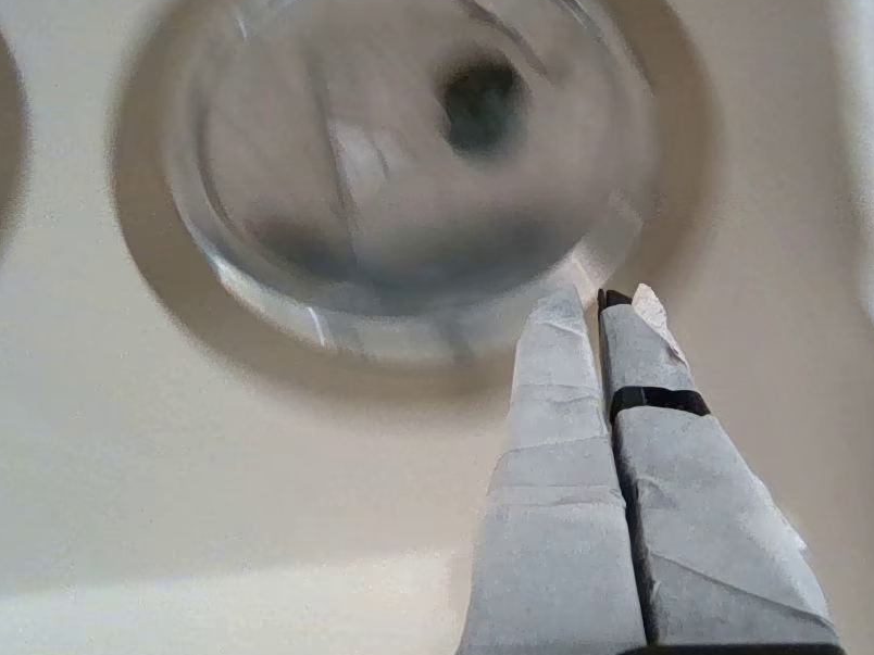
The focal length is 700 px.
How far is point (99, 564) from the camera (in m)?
0.306
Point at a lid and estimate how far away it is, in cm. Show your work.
Position in the image: (410, 125)
Endpoints: (166, 154), (654, 154)
Size in the image = 654 - 166 = 488 px
Real size: about 25.1 cm
Distance = focal length * real size / size in the image = 700 * 25.1 / 488 = 36.0 cm
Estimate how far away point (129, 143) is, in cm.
35.7
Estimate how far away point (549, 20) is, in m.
0.383
